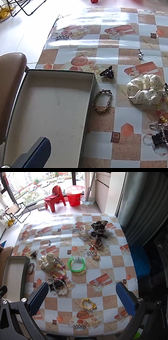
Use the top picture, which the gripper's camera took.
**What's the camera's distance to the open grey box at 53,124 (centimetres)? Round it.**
Roughly 36 cm

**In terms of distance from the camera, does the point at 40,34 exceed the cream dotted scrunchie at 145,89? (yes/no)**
Yes

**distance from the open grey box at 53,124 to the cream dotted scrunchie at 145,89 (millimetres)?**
Roughly 249 mm

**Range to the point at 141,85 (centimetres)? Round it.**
Roughly 34 cm

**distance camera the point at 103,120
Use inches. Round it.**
Roughly 13 in

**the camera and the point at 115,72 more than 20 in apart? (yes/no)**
No

